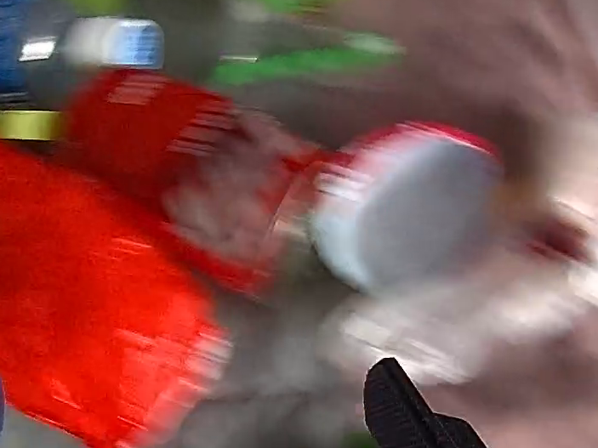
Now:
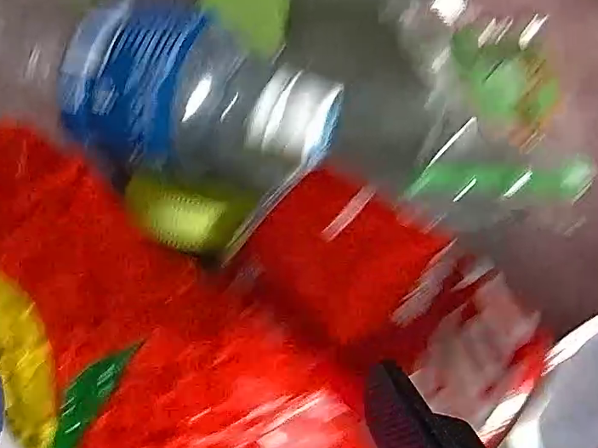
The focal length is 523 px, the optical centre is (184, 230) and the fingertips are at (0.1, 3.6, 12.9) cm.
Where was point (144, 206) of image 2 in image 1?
[3, 126]
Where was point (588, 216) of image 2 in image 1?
[395, 78]
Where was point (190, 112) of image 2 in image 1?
[30, 53]
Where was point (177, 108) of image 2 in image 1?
[20, 52]
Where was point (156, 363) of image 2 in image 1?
[17, 228]
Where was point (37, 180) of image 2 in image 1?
out of view
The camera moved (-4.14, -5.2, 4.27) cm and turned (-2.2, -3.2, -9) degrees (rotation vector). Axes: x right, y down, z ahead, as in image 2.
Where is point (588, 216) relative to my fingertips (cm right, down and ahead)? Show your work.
In image 1: (395, 78)
Lens distortion: too large to triangulate
Depth ≈ 15.9 cm
Right of the camera ≈ 15.7 cm
Down from the camera ≈ -0.6 cm
From the fingertips = (right, down, depth) - fingertips = (15.7, -0.6, 15.9) - (0.1, 3.6, 12.9) = (15.6, -4.2, 3.0) cm
Between the fingers? no
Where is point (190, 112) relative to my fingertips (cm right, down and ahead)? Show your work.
In image 1: (30, 53)
Lens distortion: too large to triangulate
Depth ≈ 15.3 cm
Right of the camera = (x - centre x) × depth / focal length = (190 - 184) × 15.3 / 523 = 0.2 cm
Down from the camera = (y - centre y) × depth / focal length = (112 - 230) × 15.3 / 523 = -3.5 cm
From the fingertips = (right, down, depth) - fingertips = (0.2, -3.5, 15.3) - (0.1, 3.6, 12.9) = (0.1, -7.1, 2.4) cm
Between the fingers? no
